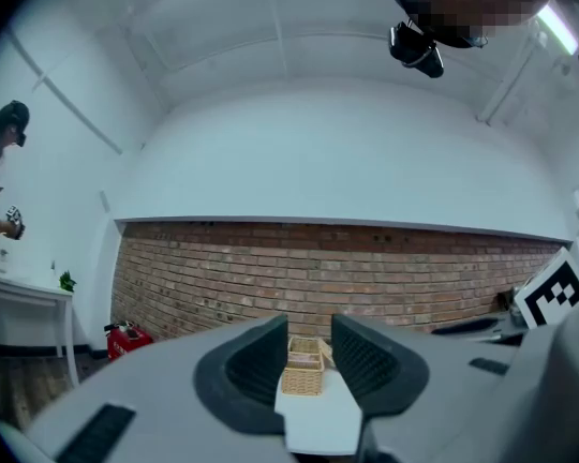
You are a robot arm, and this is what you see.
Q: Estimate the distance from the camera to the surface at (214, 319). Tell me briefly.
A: Around 84.5 centimeters.
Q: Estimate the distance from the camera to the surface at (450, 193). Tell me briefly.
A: Around 67.4 centimeters.
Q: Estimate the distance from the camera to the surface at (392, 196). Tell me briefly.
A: Around 74.5 centimeters.
